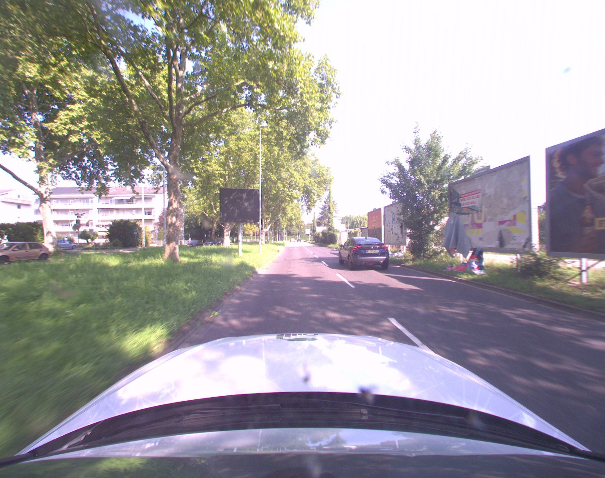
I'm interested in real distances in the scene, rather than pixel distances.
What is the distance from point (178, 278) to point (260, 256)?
9013 millimetres

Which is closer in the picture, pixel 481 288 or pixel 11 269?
pixel 481 288

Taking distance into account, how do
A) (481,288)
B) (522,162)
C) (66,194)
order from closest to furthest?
(481,288)
(522,162)
(66,194)

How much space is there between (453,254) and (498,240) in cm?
246

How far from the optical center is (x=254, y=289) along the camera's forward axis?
743 centimetres

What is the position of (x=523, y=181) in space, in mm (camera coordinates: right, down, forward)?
(6334, -1633, 7571)

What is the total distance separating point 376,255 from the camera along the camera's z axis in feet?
36.1

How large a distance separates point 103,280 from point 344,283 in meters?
6.44

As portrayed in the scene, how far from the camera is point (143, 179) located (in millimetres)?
14257

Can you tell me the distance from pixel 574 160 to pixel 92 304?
34.0 ft

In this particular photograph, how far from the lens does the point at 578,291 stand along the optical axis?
18.4ft

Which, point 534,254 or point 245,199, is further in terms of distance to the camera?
point 245,199

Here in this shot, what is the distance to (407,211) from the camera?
13753 mm

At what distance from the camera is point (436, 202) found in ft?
37.7

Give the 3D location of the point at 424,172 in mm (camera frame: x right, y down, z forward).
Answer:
(5442, -2955, 11638)

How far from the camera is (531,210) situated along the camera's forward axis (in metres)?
7.34

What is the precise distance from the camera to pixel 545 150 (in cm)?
678

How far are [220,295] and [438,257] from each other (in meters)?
10.2

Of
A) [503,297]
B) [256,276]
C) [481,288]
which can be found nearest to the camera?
[503,297]

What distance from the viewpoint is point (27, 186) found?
776 inches

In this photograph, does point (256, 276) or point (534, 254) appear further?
point (256, 276)

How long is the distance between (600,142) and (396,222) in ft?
36.8

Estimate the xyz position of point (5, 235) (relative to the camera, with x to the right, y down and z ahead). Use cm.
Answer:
(-2632, -27, 2159)
